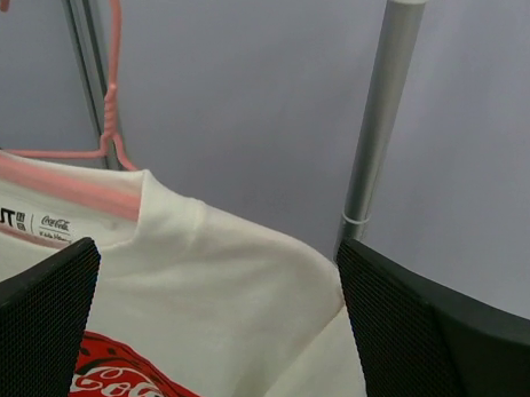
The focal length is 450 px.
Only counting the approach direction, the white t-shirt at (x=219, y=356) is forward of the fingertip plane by 0.3 in.
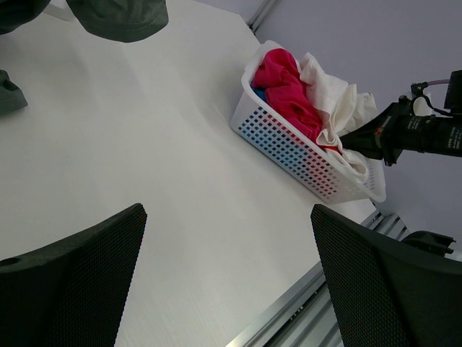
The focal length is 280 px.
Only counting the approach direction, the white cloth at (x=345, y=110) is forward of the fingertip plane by 13.5 in.
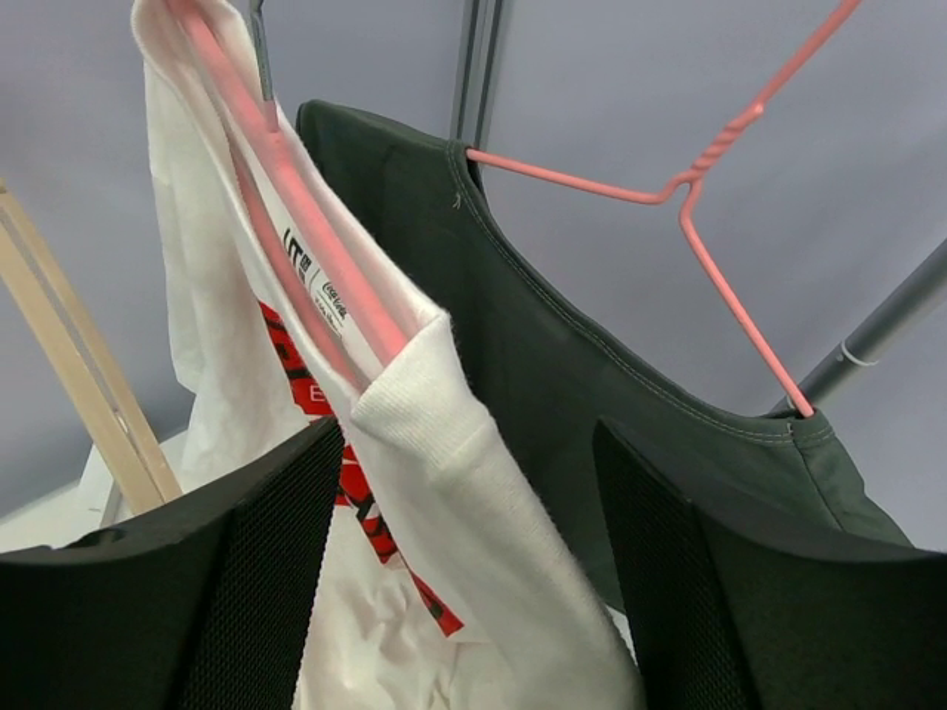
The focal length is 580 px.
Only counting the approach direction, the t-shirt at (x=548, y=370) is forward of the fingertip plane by 4.1 in.
